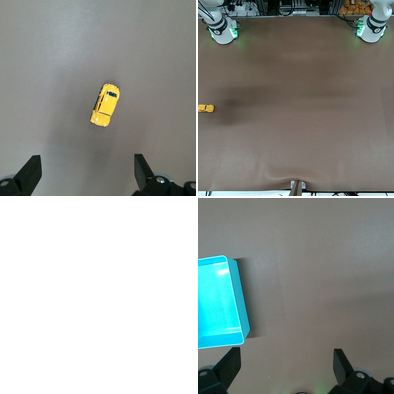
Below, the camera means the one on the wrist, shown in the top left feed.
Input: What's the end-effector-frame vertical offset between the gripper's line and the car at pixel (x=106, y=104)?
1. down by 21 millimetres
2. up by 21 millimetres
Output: 2
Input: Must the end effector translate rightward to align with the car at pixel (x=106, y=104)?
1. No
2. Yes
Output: 2
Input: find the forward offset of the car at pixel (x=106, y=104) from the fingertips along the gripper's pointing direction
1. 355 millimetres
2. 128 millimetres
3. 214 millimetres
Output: 3
